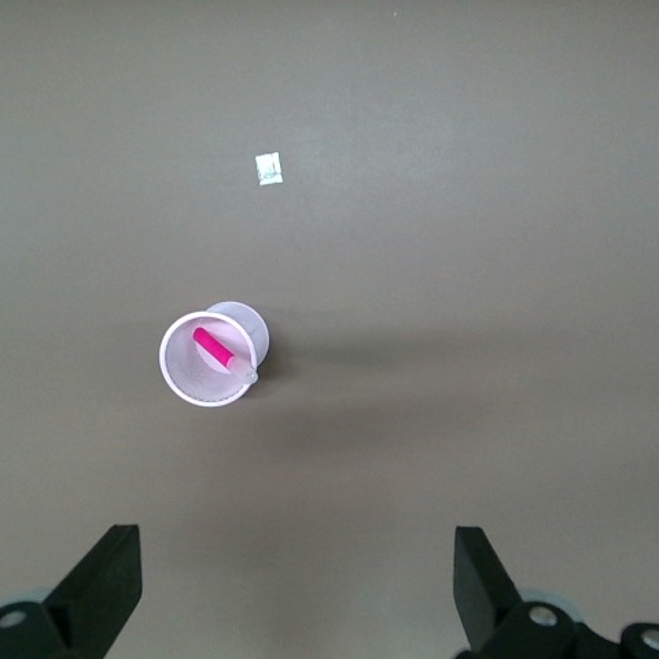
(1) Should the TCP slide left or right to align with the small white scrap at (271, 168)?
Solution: Hmm, left.
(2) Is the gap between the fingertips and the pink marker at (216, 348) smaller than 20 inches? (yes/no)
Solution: yes
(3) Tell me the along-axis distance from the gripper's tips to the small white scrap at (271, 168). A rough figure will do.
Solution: It's 40 centimetres.
